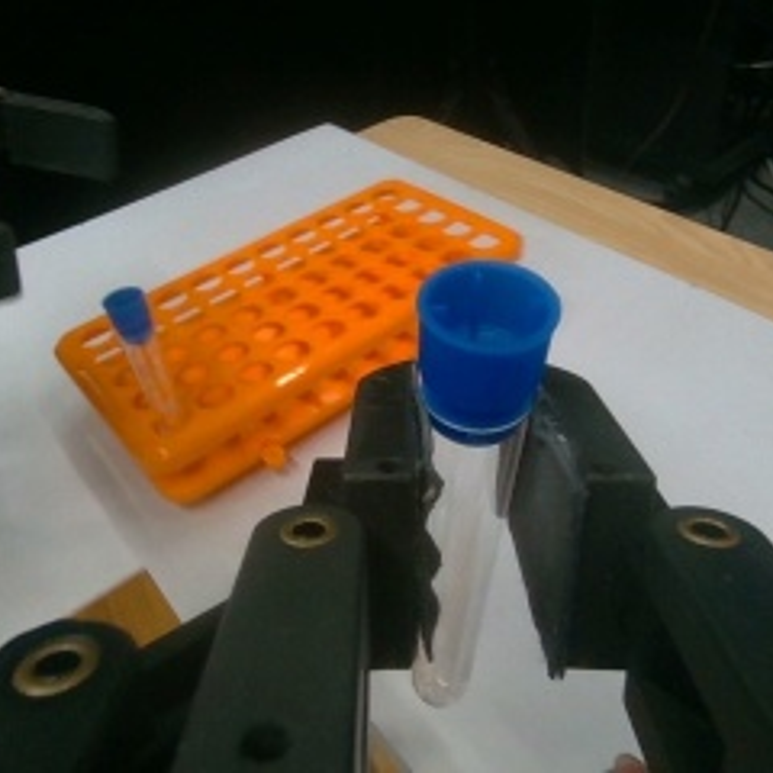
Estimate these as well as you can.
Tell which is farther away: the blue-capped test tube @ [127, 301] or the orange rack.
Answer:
The orange rack
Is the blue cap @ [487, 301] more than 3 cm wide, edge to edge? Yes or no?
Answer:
No
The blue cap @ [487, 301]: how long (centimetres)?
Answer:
Around 1.9 cm
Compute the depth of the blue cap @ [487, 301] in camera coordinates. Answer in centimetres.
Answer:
Around 7.0 cm
